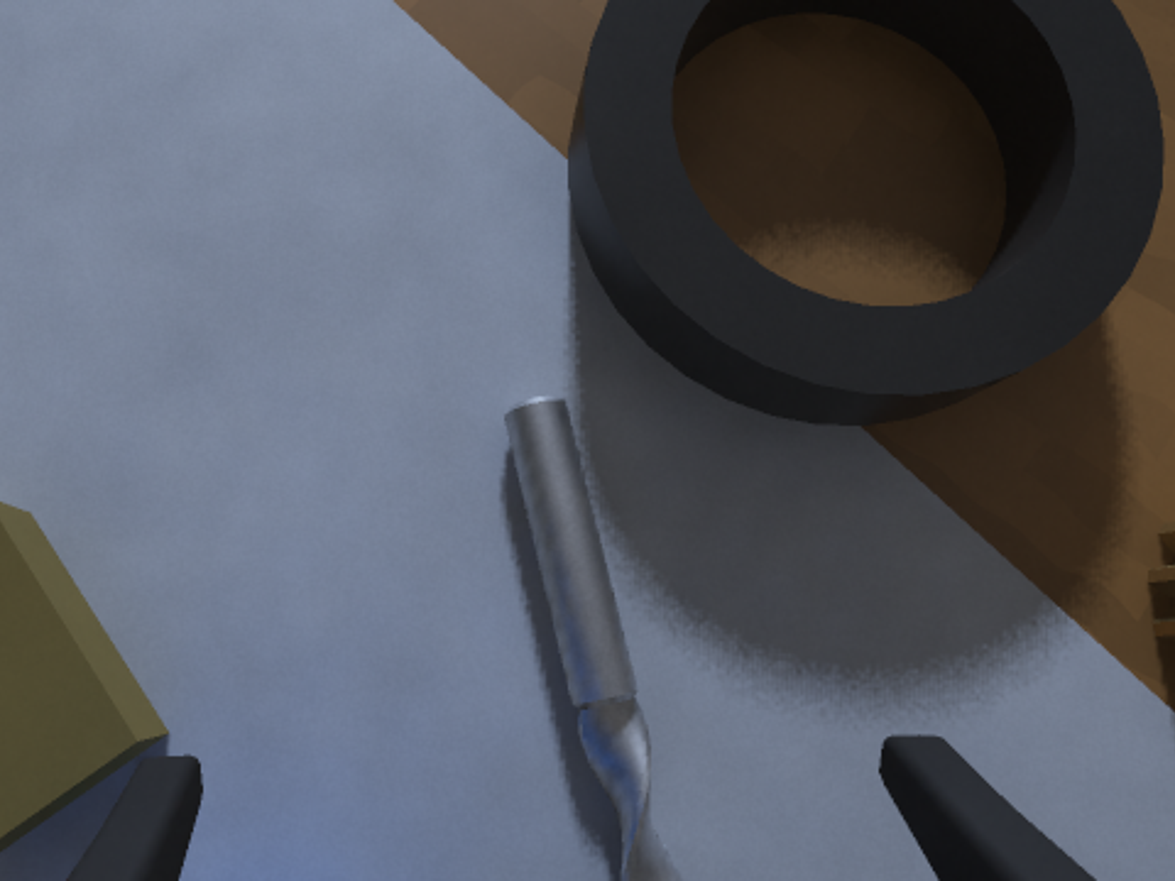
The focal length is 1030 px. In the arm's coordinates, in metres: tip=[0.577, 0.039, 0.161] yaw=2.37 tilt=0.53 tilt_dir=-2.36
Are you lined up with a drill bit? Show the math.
Drill bit: pixel (588, 625)
Where the gripper would land: (498, 723)
Gap right in the picture ≈ 0.016 m
Gap up in the picture ≈ 0.017 m
Picture right, in the arm's axes = (cos(yaw), sin(yaw)) = (cos(2.37), sin(2.37)) = (-0.717, 0.697)
Picture up, in the arm's axes = (-sin(yaw), cos(yaw)) = (-0.697, -0.717)
Move = gap right * picture right + gap up * picture up = 0.016 * (-0.717, 0.697) + 0.017 * (-0.697, -0.717) = (-0.023, -0.001) m
Goal = tip + move = (0.577, 0.039) + (-0.023, -0.001) = (0.554, 0.038) m
Length of the move = sqrt((-0.023)^2 + (-0.001)^2) = 0.023 m
Lined up (within 0.02 m)? 0.023 >= 0.02, so no
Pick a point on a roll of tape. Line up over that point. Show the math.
Roll of tape: pixel (845, 356)
Where the gripper would land: (498, 723)
Gap right in the picture ≈ 0.062 m
Gap up in the picture ≈ 0.062 m
Picture right, in the arm's axes = (cos(yaw), sin(yaw)) = (cos(2.37), sin(2.37)) = (-0.717, 0.697)
Picture up, in the arm's axes = (-sin(yaw), cos(yaw)) = (-0.697, -0.717)
Move = gap right * picture right + gap up * picture up = 0.062 * (-0.717, 0.697) + 0.062 * (-0.697, -0.717) = (-0.088, -0.001) m
Goal = tip + move = (0.577, 0.039) + (-0.088, -0.001) = (0.489, 0.038) m
Length of the move = sqrt((-0.088)^2 + (-0.001)^2) = 0.088 m
Lined up to begin with (within 0.02 m)? 0.088 >= 0.02, so no
